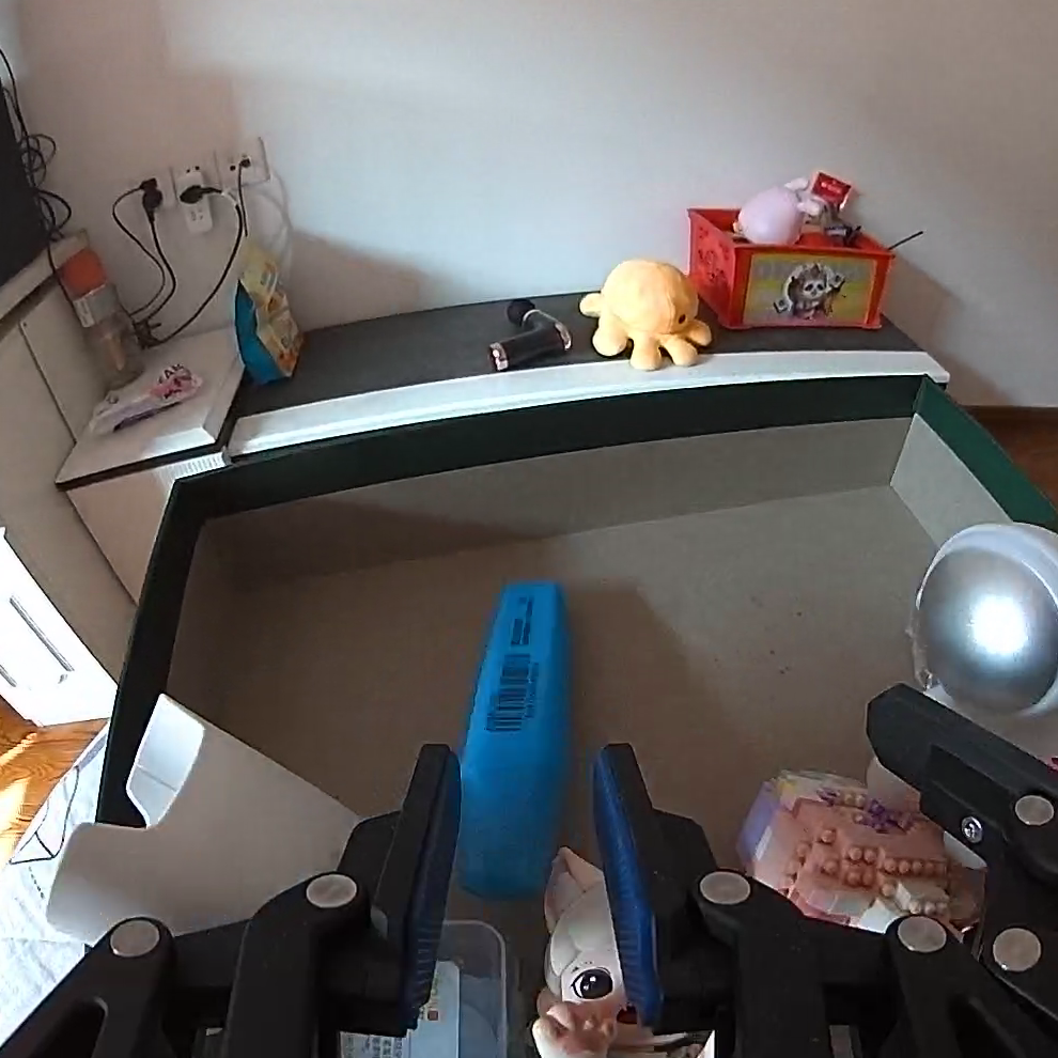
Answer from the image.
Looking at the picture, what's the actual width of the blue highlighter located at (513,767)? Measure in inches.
1.0
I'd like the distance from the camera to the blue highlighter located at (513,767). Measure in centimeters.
15.1
